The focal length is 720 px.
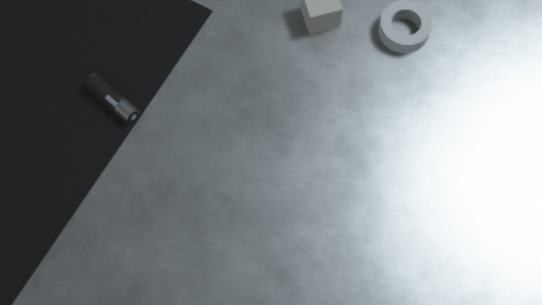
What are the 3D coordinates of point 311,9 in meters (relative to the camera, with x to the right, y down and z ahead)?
(0.042, -0.152, 0.758)

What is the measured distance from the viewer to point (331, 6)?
29.87 inches

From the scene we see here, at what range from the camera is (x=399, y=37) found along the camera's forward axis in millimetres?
764

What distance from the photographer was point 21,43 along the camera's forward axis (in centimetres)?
78.9

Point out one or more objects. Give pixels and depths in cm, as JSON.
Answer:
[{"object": "block", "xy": [321, 7], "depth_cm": 75.8}]

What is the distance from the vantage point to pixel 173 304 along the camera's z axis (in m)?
0.689

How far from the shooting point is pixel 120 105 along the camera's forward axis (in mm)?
741

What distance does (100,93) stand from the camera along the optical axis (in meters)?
0.748

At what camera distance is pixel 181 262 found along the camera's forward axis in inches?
27.67

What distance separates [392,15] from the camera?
773mm
